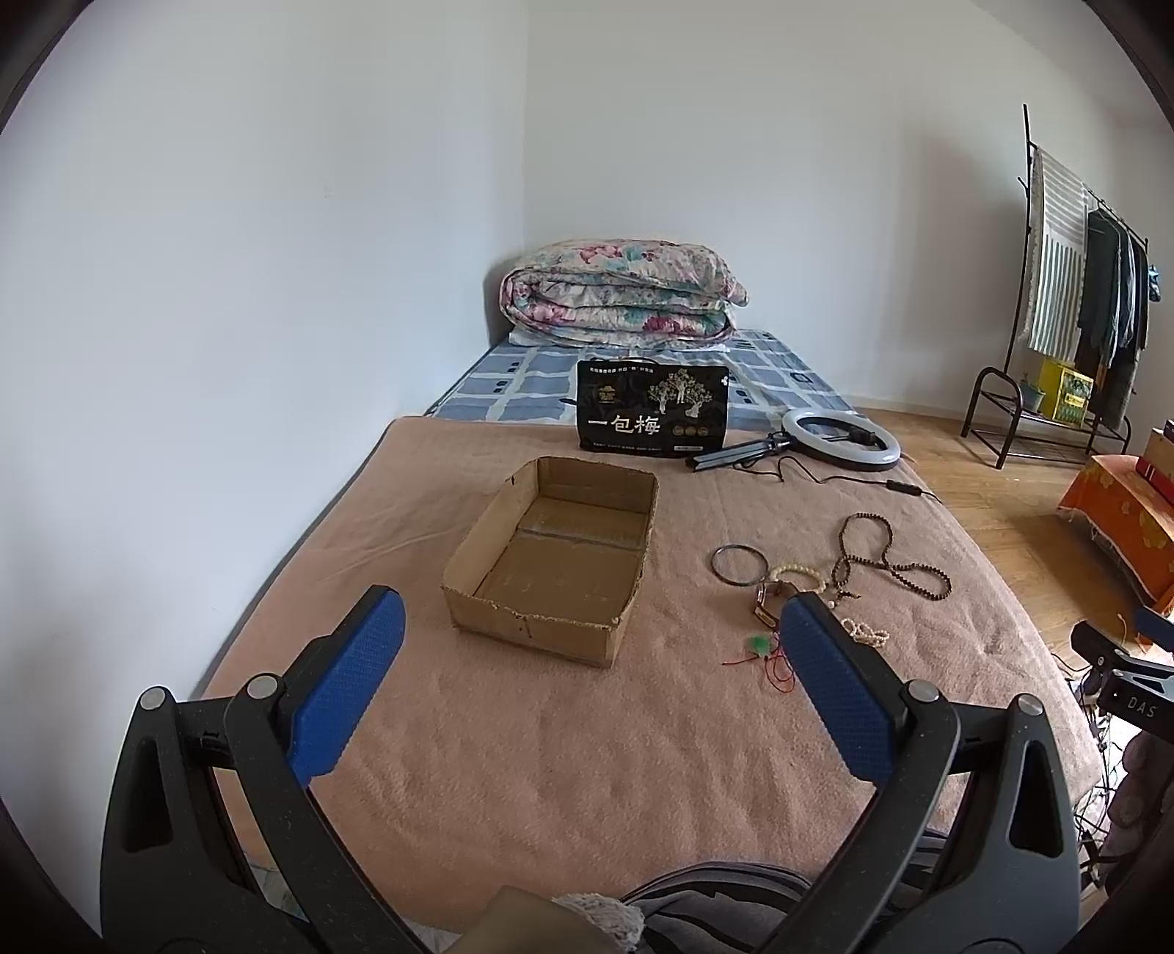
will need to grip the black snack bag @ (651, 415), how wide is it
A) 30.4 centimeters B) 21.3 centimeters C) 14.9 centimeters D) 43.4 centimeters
C
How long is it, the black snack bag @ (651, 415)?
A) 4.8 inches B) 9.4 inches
B
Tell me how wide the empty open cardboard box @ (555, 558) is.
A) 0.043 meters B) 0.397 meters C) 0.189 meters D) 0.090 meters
C
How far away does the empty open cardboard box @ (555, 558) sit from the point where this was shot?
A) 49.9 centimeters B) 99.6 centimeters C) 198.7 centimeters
A
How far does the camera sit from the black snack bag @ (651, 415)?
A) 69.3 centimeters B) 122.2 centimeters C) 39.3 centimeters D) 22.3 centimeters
A
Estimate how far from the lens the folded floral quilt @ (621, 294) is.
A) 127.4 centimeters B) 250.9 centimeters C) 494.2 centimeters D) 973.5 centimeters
A
